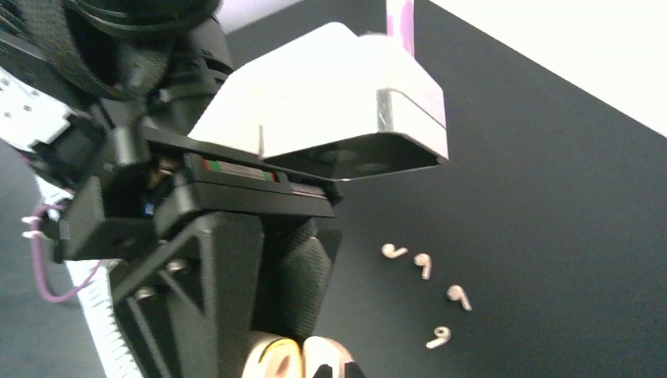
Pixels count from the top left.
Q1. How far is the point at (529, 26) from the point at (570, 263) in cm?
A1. 45.6 cm

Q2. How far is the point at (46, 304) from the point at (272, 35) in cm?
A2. 60.3 cm

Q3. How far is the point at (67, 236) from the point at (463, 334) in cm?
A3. 41.1 cm

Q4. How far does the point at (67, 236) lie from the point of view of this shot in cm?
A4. 10.2 cm

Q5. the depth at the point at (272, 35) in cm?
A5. 71.9 cm

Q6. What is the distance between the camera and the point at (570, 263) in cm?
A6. 44.5 cm

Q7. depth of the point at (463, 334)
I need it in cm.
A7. 40.1 cm

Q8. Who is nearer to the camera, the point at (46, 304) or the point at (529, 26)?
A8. the point at (46, 304)

